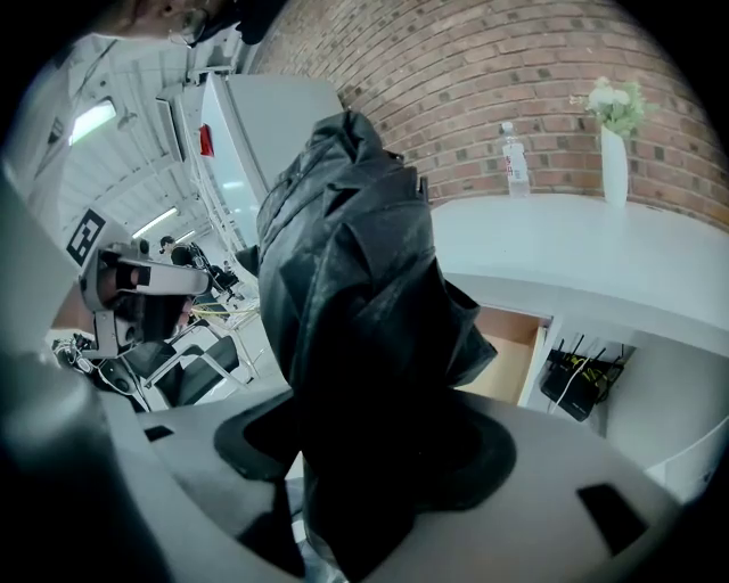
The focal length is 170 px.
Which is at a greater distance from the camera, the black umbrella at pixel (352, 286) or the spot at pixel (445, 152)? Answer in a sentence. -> Between the black umbrella at pixel (352, 286) and the spot at pixel (445, 152), the one lying at greater depth is the spot at pixel (445, 152).
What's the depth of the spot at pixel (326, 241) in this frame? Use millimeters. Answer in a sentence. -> The spot at pixel (326, 241) is at a depth of 64 mm.
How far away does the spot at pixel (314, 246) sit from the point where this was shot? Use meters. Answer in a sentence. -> The spot at pixel (314, 246) appears at a camera distance of 0.065 m.
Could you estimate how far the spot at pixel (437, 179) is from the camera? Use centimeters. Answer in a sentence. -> From where the picture was taken, the spot at pixel (437, 179) is about 59.3 cm away.
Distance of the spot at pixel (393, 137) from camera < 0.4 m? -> No.
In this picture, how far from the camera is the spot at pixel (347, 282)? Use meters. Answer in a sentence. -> The spot at pixel (347, 282) lies at roughly 0.061 m from the camera.
